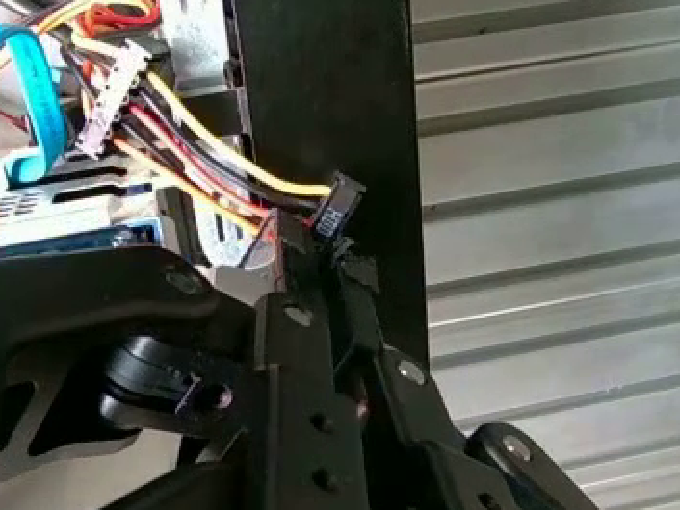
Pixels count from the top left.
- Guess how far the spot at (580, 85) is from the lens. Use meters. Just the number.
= 0.376
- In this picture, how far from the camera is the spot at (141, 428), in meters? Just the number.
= 0.112
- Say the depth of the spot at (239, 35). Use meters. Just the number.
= 0.155
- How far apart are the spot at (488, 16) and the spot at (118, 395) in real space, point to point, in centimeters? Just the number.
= 29.3
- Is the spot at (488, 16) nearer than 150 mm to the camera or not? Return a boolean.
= False
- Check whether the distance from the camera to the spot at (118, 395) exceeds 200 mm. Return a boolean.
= False
